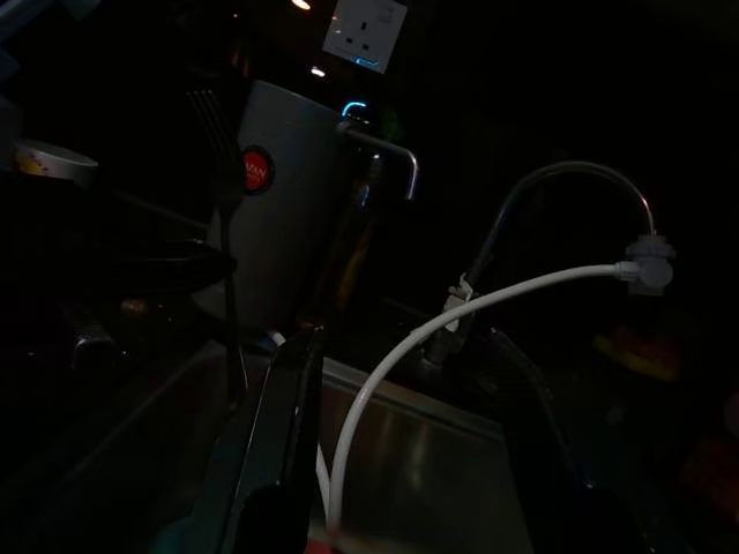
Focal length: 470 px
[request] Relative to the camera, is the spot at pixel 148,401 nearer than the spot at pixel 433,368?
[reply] yes
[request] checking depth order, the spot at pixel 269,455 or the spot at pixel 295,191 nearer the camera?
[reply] spot at pixel 269,455
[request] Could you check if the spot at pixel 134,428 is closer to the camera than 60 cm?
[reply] yes
